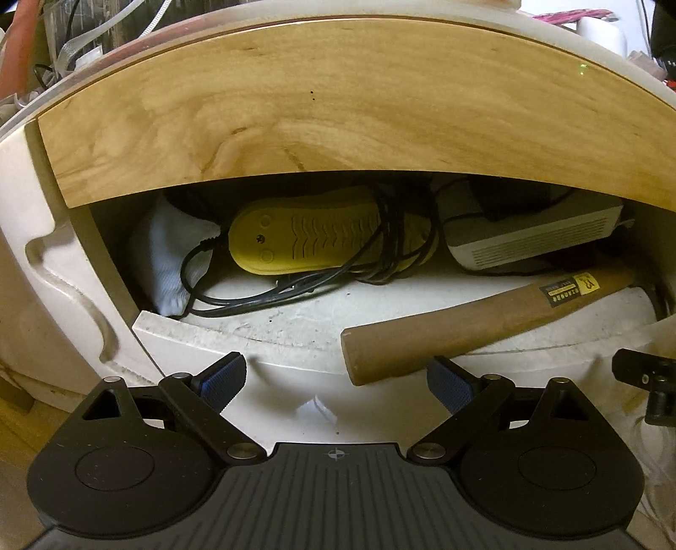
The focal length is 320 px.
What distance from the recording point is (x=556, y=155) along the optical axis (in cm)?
7.9

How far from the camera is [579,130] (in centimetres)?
7.1

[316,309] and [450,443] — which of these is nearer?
[450,443]

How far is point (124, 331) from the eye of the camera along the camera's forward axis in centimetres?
15.5

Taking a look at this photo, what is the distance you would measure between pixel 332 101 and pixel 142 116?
62 millimetres

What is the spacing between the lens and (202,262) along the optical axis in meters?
0.197

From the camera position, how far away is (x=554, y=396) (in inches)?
2.90

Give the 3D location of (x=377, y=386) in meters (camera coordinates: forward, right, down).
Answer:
(0.163, 0.022, 0.054)

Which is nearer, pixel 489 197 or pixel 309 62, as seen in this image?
pixel 309 62

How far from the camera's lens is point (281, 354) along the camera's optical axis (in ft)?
0.541

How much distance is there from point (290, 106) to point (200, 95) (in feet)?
0.092

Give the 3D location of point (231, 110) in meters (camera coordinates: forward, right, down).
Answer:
(0.079, -0.031, -0.051)

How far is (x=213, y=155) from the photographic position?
89 mm

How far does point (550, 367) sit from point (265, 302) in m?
0.191

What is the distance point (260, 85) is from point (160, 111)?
0.034 m

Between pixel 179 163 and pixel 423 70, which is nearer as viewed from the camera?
pixel 423 70

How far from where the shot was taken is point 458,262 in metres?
0.216
